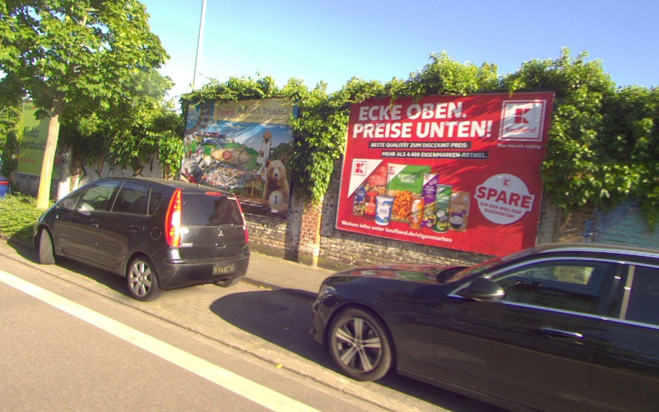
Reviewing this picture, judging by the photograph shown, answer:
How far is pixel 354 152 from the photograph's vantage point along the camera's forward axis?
26.2ft

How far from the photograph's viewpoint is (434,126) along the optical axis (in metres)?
7.18

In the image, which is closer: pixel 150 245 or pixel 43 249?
pixel 150 245

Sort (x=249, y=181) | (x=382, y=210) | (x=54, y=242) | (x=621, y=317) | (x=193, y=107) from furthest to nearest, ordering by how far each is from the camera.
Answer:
1. (x=193, y=107)
2. (x=249, y=181)
3. (x=382, y=210)
4. (x=54, y=242)
5. (x=621, y=317)

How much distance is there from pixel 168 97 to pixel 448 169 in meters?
6.86

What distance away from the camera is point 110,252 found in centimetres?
552

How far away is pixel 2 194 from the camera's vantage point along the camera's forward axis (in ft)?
34.2

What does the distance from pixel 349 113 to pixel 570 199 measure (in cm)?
406

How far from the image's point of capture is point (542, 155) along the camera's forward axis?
20.7 feet

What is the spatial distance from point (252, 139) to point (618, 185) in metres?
6.96

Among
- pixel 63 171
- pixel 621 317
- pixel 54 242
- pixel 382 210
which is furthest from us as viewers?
pixel 63 171

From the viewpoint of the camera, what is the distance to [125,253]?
5272 mm

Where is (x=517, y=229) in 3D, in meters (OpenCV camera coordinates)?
(3.00, 0.36, 6.47)

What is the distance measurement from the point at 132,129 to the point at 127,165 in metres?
1.00

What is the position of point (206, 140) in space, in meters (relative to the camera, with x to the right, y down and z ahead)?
(-3.06, -1.57, 10.06)

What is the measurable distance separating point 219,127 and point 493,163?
6.35 meters

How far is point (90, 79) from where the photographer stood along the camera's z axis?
8.16 metres

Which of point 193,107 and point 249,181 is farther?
point 193,107

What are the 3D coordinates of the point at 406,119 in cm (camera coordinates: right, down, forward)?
(142, -153, 745)

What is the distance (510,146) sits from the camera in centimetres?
655

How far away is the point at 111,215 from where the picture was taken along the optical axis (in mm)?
5572

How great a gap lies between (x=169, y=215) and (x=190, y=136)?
18.9 ft

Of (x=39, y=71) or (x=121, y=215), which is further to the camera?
(x=39, y=71)
